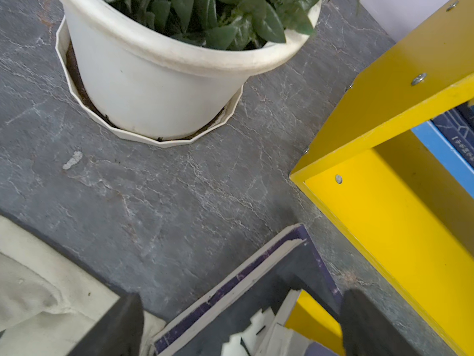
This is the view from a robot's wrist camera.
* **the plant pot at 160,84 lateral displacement (centimetres):** 4.2 to the left
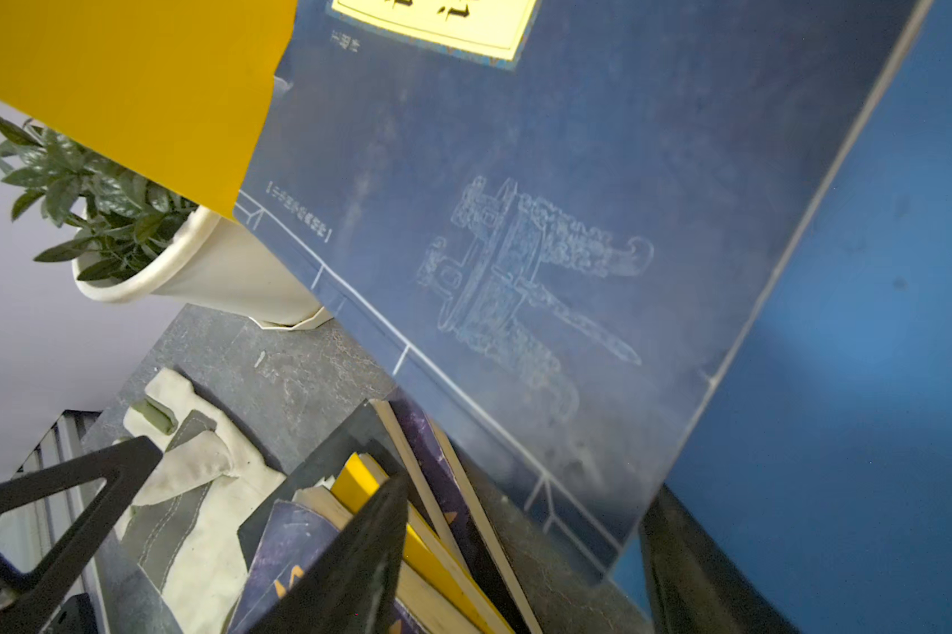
* **the yellow book at 363,476 lateral displacement (centimetres):** 9.5 to the left
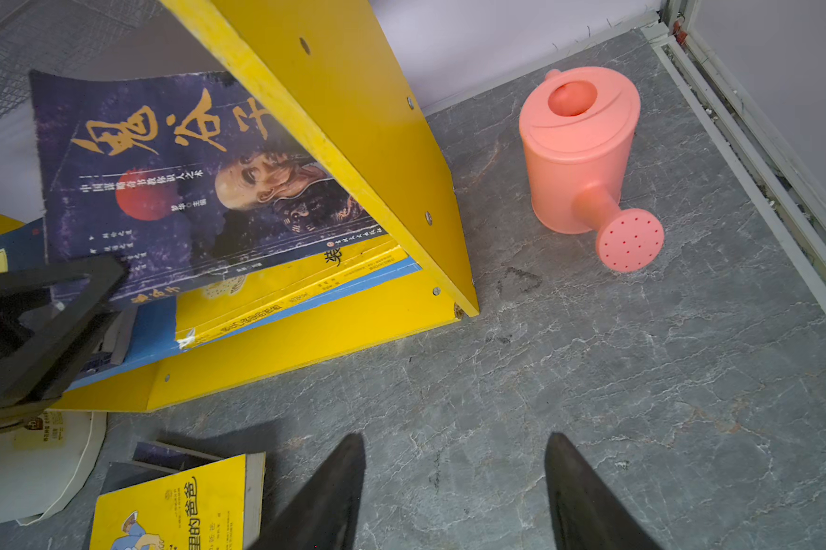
* **the dark portrait book at 180,184 lateral displacement (centimetres):** 18.5 to the left
